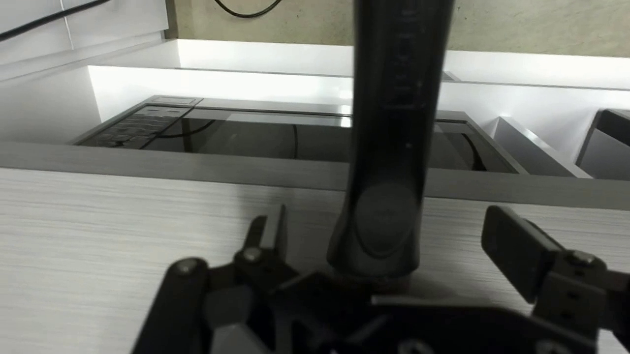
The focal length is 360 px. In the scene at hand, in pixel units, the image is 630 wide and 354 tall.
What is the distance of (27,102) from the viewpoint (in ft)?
1.702

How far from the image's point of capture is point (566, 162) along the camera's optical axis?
0.423 metres

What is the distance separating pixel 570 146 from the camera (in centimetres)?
59.4

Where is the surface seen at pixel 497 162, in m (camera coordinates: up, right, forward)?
(0.015, 0.202, 0.398)

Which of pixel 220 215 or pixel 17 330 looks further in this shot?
pixel 17 330

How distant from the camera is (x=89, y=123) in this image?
643 millimetres

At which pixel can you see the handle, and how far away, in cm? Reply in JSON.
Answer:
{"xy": [393, 148], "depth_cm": 10.4}

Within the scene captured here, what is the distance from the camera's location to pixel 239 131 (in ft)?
1.589

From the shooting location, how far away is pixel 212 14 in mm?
1034

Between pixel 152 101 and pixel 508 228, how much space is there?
1.863ft

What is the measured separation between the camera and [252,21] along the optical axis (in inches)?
40.56

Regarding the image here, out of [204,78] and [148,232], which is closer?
[148,232]

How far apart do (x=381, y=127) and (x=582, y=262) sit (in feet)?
0.256

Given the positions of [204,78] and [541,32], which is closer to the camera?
[204,78]

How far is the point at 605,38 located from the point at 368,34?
1206mm

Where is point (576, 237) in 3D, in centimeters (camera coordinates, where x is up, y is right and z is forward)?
(-3.5, 14.9, 20.5)

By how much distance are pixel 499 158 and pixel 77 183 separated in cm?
40.3

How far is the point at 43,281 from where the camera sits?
0.842 feet
